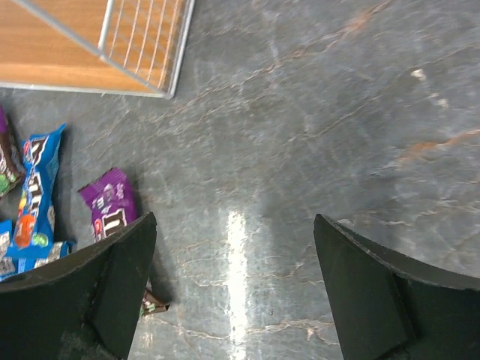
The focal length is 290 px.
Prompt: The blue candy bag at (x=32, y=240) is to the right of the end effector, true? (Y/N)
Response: N.

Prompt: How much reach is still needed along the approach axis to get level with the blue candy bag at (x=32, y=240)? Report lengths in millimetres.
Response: 54

